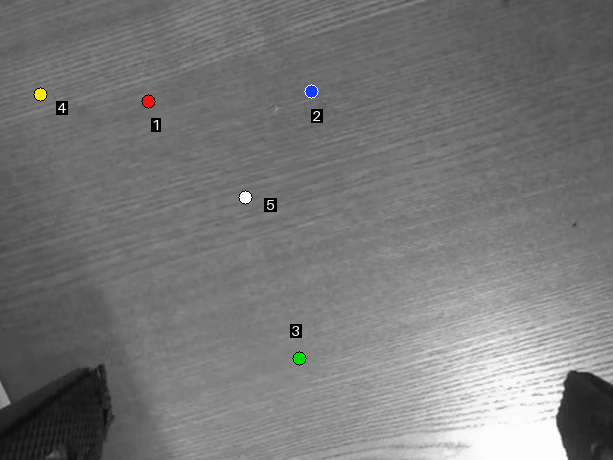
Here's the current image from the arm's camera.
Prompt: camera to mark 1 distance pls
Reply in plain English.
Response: Looking through the camera, mark 1 is about 281 mm away.

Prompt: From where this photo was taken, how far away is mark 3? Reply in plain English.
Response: Looking through the camera, mark 3 is about 298 mm away.

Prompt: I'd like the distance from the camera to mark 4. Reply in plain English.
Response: Mark 4 has a depth from the camera of 281 mm.

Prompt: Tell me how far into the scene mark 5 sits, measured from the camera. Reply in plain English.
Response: Mark 5 appears at a camera distance of 287 mm.

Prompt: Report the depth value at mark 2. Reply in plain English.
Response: Seen from the camera, mark 2 lies at a depth of 279 mm.

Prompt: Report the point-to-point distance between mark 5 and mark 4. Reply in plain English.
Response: The segment joining mark 5 and mark 4 has a length of 134 mm.

